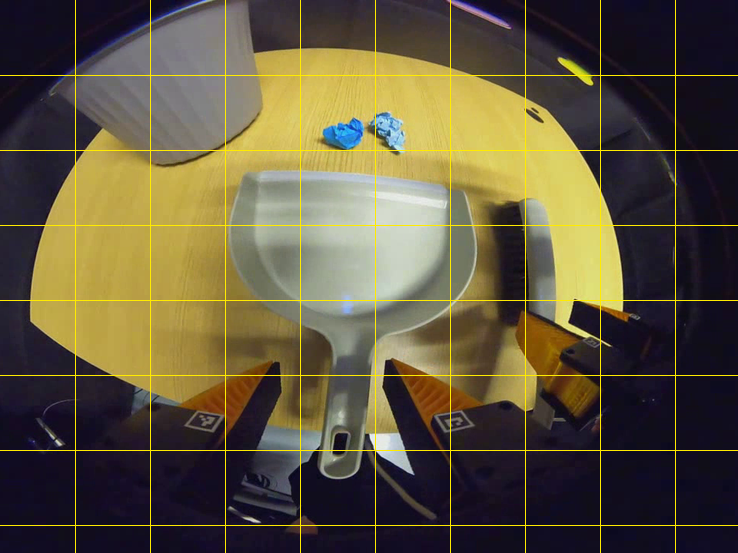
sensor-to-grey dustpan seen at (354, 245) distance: 197 mm
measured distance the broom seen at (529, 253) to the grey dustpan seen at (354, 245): 151 mm
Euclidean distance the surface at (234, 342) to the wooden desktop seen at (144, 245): 156 mm
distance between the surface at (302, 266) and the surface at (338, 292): 36 mm
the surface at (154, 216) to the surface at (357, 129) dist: 240 mm
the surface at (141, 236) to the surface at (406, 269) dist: 274 mm
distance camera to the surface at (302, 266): 187 mm
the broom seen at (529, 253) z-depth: 177 mm
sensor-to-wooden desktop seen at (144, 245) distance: 173 mm
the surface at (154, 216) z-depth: 181 mm
